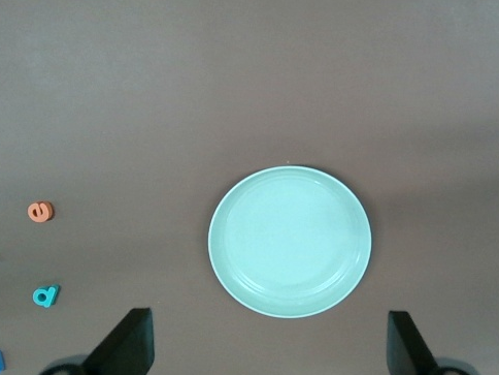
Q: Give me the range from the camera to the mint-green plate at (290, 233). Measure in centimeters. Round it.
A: about 50 cm
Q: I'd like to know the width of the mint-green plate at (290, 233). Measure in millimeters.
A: about 198 mm
